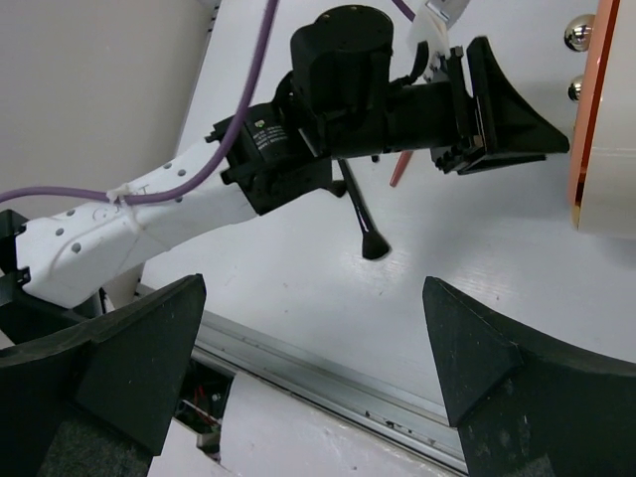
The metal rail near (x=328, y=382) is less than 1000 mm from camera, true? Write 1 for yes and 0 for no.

1

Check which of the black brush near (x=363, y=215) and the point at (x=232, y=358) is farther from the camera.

The point at (x=232, y=358)

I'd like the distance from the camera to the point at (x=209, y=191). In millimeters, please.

296 mm

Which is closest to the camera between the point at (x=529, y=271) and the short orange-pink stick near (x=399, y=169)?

The point at (x=529, y=271)

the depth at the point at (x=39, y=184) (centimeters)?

70.8 cm

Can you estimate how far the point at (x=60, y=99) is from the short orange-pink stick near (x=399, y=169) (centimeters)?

64.1 cm

